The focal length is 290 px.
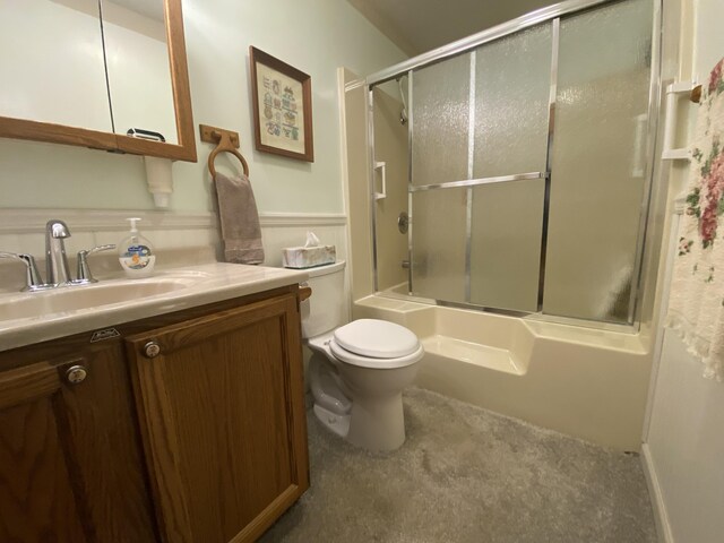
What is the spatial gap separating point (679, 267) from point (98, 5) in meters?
1.64

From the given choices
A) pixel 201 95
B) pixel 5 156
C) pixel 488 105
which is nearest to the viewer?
pixel 5 156

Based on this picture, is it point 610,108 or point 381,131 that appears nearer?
point 610,108

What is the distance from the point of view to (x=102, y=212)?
34.2 inches

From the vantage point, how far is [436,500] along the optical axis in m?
0.97

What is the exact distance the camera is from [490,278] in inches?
72.0

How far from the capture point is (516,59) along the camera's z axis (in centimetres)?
157

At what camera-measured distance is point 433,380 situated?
157cm

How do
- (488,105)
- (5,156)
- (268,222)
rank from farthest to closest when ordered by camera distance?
1. (488,105)
2. (268,222)
3. (5,156)

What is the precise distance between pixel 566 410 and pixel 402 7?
92.6 inches

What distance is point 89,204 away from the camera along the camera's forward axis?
0.86 m

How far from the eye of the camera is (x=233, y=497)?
28.1 inches

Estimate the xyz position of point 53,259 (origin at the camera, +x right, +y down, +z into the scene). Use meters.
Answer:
(-0.80, -0.03, 0.75)

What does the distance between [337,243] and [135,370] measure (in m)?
1.29

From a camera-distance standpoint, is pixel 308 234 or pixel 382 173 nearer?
pixel 308 234

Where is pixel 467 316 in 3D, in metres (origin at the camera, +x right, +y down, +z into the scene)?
(0.62, 0.26, 1.69)

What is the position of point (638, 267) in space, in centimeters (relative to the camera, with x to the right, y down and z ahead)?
(124, -2, 130)

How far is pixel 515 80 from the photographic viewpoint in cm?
160

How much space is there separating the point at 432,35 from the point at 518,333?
2.14 m

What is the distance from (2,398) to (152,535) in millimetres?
411

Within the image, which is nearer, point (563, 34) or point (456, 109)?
point (563, 34)

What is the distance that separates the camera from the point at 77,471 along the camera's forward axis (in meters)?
0.48

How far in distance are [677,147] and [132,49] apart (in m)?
1.78
